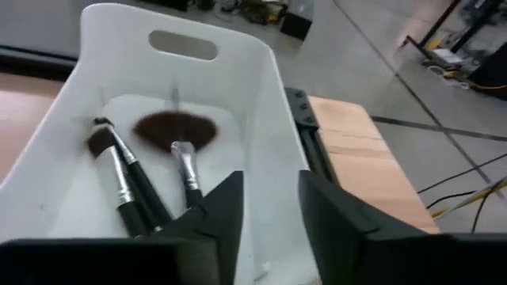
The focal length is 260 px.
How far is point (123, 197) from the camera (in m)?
0.165
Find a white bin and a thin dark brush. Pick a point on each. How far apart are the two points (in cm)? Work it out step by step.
White bin: pixel (55, 206), depth ≈ 15.5 cm
Thin dark brush: pixel (101, 141), depth ≈ 18.9 cm
Offset across the image ≈ 4.0 cm
Depth offset = 18.9 − 15.5 = 3.4 cm
Distance = √(offset across the image² + depth offset²) = √(4.0² + 3.4²) = 5.2 cm
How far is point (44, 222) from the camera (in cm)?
14.4
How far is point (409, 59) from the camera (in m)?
3.316
